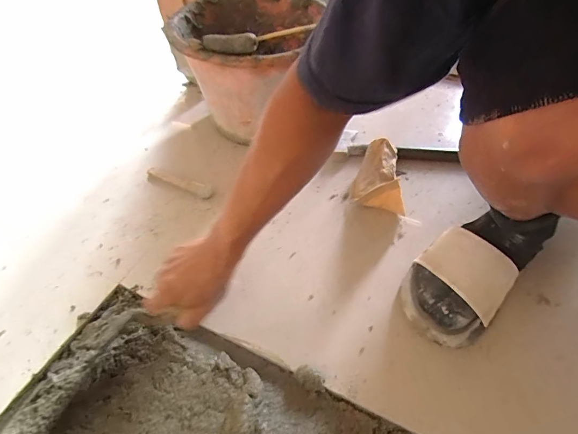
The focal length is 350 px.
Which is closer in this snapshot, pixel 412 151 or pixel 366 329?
pixel 366 329

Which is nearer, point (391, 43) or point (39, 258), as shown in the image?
point (391, 43)

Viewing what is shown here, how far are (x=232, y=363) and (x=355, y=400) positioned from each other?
0.478 feet

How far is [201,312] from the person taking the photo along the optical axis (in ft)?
1.29

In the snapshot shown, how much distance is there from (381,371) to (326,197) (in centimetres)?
28.0

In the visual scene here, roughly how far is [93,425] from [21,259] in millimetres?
285

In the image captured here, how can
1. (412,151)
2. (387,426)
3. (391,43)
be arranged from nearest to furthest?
(391,43) < (387,426) < (412,151)

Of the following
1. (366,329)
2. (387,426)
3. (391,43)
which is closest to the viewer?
(391,43)

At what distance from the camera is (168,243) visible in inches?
21.14

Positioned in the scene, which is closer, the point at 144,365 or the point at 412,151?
the point at 144,365

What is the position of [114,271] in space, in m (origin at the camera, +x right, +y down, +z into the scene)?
(-0.251, 0.079, 0.502)

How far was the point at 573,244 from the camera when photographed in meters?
0.49

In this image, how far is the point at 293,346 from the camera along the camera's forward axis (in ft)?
1.39

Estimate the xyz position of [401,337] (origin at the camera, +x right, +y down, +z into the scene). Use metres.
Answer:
(0.137, 0.147, 0.424)

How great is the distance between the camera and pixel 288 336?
0.43 m

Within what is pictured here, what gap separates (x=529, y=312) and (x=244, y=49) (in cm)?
51.4

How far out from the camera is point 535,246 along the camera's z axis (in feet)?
1.39

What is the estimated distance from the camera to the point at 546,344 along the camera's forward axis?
41.1 cm

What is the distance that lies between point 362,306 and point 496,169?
0.27 meters

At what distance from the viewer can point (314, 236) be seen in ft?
1.74

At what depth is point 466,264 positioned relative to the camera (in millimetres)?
418

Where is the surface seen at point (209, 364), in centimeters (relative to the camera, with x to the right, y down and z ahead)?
(-9.5, 17.6, 41.6)
